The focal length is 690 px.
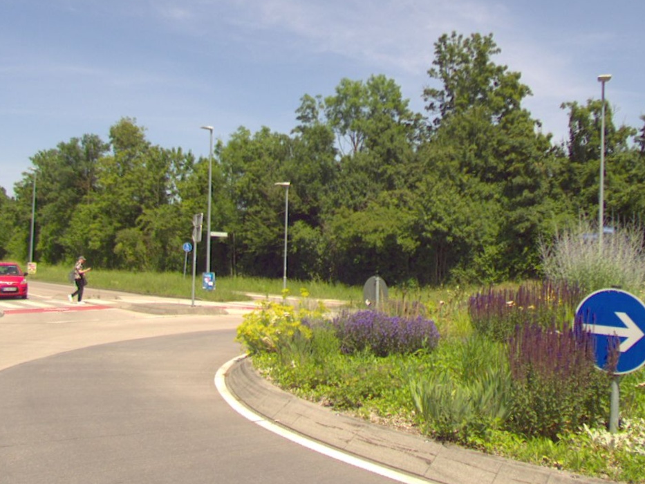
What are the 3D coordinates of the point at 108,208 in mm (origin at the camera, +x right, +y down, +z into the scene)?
(-21688, -3299, 69142)

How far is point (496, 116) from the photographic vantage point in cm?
4743

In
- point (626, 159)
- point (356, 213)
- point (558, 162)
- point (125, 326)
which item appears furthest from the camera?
point (356, 213)

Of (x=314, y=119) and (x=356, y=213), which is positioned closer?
(x=356, y=213)

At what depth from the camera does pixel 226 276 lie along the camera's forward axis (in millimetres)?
53680

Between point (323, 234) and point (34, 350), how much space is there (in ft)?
107

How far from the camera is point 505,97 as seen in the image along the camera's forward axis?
155ft

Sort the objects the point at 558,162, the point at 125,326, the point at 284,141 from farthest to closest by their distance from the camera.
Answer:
the point at 284,141 → the point at 558,162 → the point at 125,326

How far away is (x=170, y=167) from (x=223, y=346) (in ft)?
201

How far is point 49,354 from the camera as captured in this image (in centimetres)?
1167

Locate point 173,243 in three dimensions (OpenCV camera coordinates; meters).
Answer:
(-13.46, 0.07, 61.71)

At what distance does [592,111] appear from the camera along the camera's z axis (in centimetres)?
3681

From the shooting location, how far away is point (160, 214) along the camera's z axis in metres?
59.8

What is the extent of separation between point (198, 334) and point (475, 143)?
2784 centimetres

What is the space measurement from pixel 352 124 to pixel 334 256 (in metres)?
18.6

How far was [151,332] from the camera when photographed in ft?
56.0

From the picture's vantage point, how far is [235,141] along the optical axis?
6014 cm

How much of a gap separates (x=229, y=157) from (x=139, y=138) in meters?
28.3

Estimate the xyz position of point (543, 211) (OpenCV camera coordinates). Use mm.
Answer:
(11346, -1576, 36040)

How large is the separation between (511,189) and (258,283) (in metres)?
19.7

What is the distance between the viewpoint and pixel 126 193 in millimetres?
68359

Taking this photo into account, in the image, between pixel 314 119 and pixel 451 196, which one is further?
pixel 314 119

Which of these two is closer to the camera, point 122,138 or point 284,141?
point 284,141
